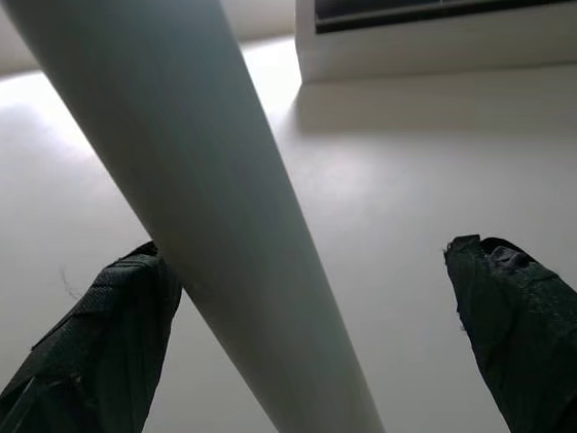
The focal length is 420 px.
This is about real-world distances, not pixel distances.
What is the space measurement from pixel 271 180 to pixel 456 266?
0.05m

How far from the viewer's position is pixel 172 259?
7.4 cm

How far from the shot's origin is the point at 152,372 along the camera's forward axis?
8.2cm

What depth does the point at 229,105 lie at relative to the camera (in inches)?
2.47

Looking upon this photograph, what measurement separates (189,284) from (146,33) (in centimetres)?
4.4

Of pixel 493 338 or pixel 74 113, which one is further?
pixel 493 338

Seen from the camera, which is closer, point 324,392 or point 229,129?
point 229,129

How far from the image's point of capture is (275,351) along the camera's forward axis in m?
0.08

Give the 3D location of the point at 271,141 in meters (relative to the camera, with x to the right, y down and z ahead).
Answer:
(-0.003, -0.013, 0.072)

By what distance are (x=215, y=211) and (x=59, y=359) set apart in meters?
0.03

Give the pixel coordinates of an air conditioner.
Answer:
[452, 13]

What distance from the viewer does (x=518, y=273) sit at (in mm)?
76

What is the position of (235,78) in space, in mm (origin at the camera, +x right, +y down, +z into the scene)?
(-8, -21, 64)

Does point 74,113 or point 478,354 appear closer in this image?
point 74,113

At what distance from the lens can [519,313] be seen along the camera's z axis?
73mm

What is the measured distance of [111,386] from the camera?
6.6 cm

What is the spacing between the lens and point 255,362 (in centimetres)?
8.4
